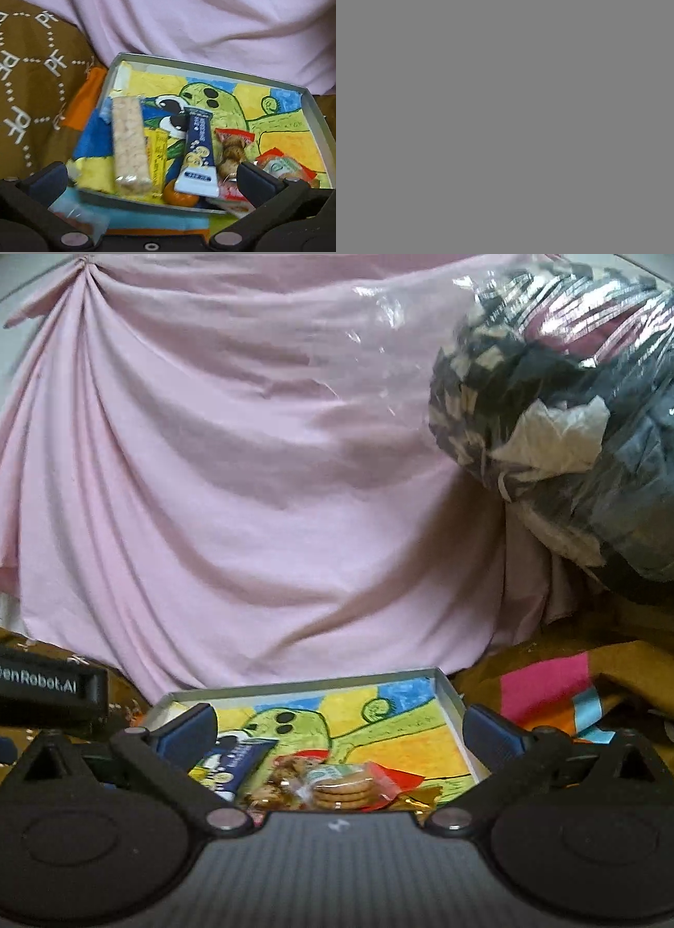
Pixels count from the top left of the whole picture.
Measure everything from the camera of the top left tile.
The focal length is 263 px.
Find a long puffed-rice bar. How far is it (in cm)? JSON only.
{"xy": [130, 147], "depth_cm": 27.7}
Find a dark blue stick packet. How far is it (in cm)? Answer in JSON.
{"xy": [198, 153], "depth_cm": 29.2}
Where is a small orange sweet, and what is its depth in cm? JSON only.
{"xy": [179, 197], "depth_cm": 25.4}
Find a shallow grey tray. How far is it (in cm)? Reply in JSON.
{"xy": [321, 126], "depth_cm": 37.4}
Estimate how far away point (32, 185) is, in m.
0.098
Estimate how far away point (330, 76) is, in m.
0.439
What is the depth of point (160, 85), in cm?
42.8
